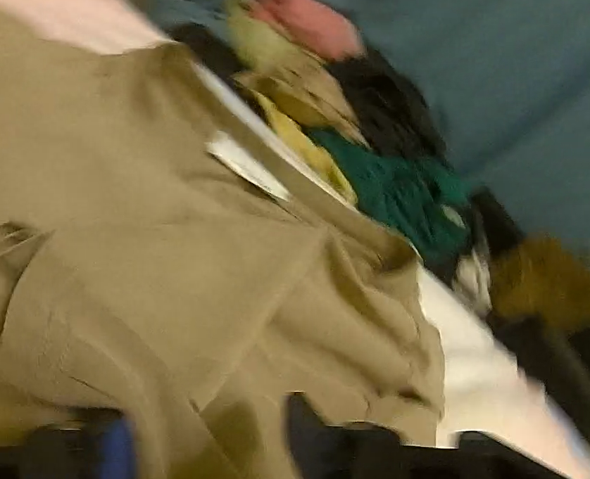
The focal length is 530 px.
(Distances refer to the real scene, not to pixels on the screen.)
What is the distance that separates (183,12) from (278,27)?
205mm

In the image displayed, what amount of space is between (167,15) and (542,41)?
100.7cm

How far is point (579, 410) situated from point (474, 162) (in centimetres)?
79.5

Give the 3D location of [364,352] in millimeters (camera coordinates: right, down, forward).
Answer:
(32, 51, 236)

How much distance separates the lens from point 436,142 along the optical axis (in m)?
1.19

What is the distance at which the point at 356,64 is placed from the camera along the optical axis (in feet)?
3.67

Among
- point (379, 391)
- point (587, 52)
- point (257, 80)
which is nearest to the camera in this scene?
point (379, 391)

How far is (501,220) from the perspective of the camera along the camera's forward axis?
1.57 meters

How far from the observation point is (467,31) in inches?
50.72

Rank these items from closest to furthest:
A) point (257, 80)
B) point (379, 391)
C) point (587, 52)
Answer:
point (379, 391), point (257, 80), point (587, 52)

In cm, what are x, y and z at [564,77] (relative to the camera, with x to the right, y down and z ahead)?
(80.4, -47.9, 135.3)

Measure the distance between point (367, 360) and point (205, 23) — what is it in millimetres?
972

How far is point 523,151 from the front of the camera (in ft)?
4.96

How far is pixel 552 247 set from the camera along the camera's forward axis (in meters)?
1.41

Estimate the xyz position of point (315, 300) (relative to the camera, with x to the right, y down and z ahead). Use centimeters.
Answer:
(0.9, 2.6, 22.2)

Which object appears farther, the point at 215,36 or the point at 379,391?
the point at 215,36

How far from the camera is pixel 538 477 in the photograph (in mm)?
79

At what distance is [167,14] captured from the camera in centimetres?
103.3

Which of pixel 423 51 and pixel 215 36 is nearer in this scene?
pixel 215 36

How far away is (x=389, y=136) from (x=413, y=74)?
0.39 meters

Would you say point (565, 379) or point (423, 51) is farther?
point (423, 51)

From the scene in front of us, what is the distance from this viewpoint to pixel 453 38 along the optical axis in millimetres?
1302

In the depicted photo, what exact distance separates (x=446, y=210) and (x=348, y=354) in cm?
88.5
